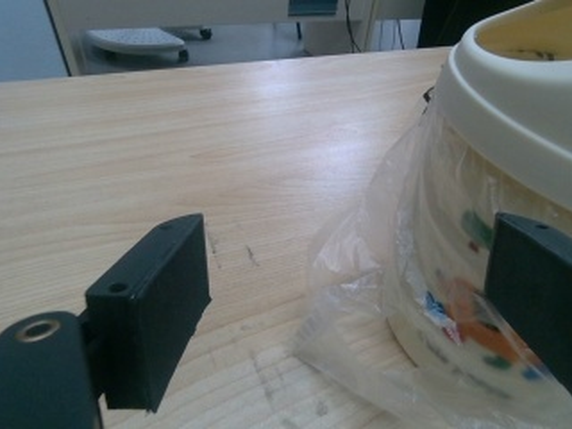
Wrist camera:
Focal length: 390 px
Depth estimate for point (77, 285), please.
Answer:
Point (77, 285) is at a depth of 22.8 cm.
How far would I have to move to get from point (356, 331) to point (0, 126) in a straight line?
Answer:
The distance separating point (356, 331) and point (0, 126) is roughly 33.8 cm.
Tell me the distance from the viewpoint to point (356, 331).
Answer:
Looking through the camera, point (356, 331) is about 21.5 cm away.
Distance of point (104, 294) from the lens?
Answer:
The z-distance from the camera to point (104, 294) is 6.6 cm.
Let me know the depth of point (0, 126).
Answer:
Point (0, 126) lies at roughly 34.0 cm from the camera.
Please report the distance between the lens and point (315, 68).
Answer:
Point (315, 68) has a depth from the camera of 48.4 cm.
Need depth of point (215, 61) from the camera.
Answer:
The estimated depth of point (215, 61) from the camera is 193.7 cm.
